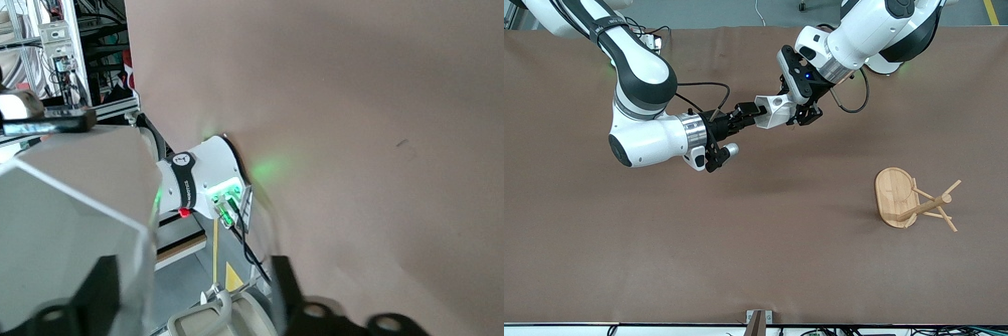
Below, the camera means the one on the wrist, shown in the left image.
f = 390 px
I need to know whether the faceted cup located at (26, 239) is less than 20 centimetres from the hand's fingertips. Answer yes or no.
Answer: yes
